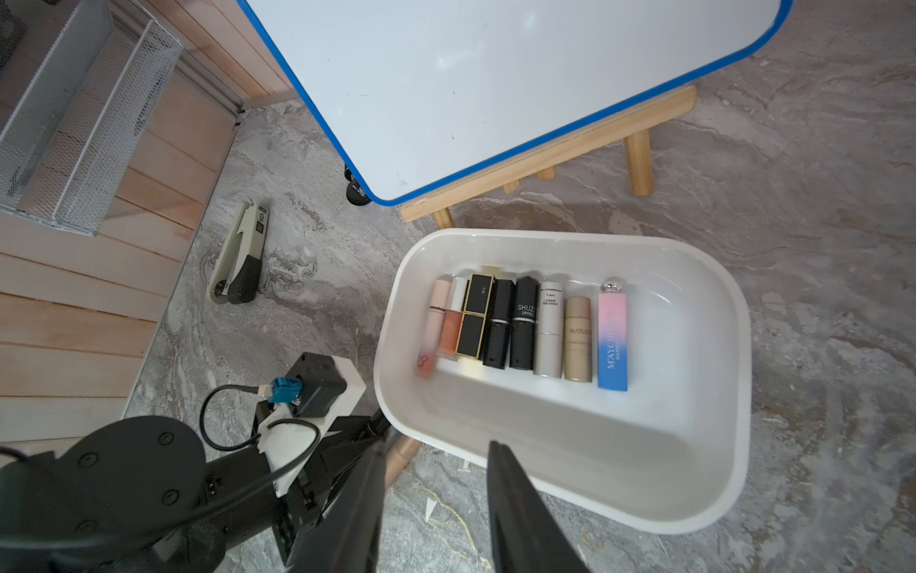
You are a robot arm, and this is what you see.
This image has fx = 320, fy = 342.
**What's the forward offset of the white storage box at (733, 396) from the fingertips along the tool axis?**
Something like 0.076 metres.

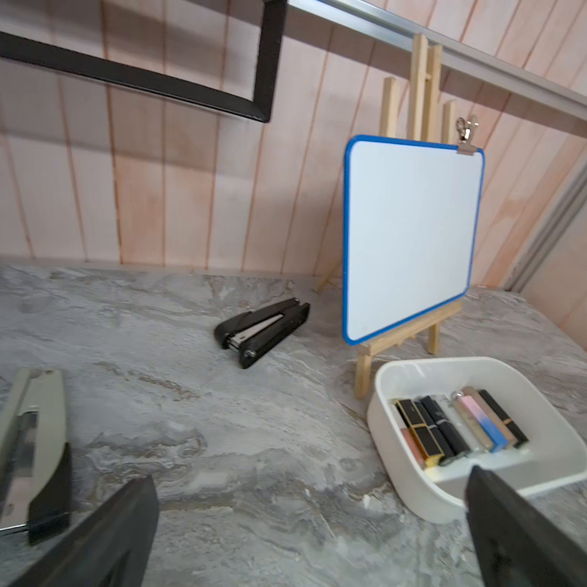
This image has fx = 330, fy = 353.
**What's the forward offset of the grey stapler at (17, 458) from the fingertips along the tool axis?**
Something like 0.119 metres.

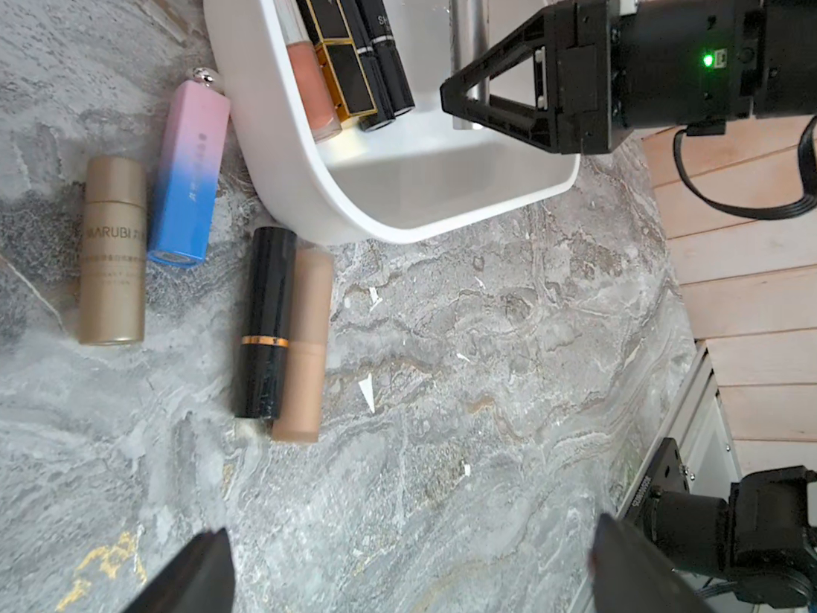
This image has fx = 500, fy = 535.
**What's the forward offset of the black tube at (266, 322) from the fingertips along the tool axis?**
Something like 0.117 metres.

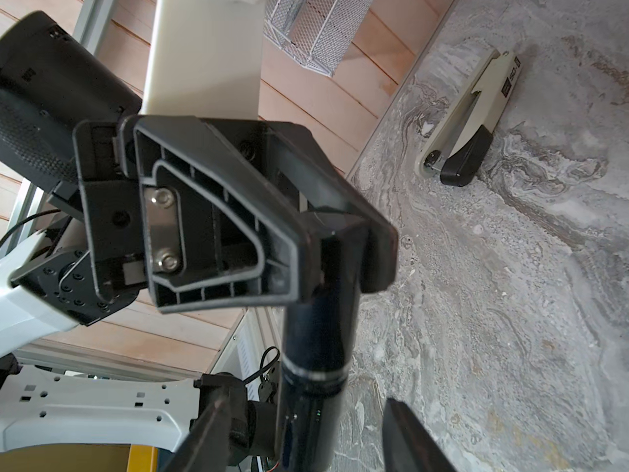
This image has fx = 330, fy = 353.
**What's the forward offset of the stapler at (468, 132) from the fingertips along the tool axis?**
Something like 0.312 metres.

